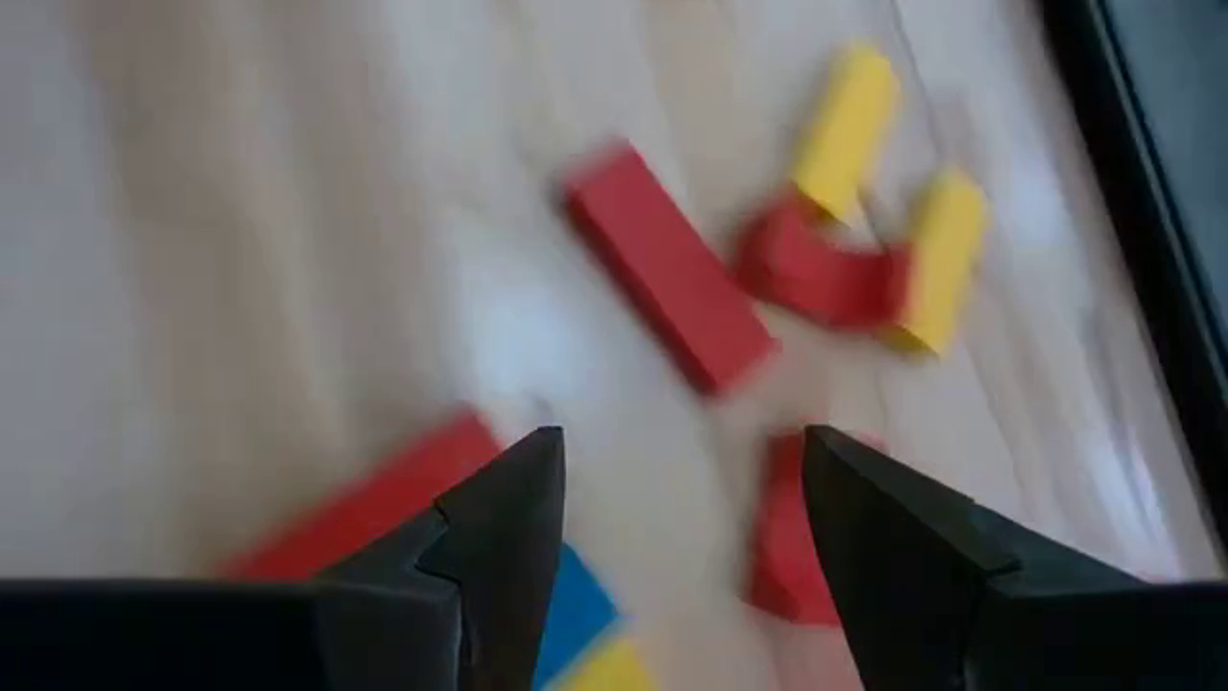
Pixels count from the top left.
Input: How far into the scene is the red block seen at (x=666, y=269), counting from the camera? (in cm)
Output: Around 21 cm
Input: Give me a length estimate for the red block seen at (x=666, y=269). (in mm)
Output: Around 86 mm
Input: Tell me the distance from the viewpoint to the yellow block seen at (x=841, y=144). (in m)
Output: Around 0.24 m
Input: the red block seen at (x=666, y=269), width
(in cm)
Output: Around 3 cm
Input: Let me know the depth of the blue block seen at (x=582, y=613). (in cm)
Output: Around 18 cm
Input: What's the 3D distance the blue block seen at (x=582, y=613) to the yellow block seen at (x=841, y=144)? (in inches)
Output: Around 7 in
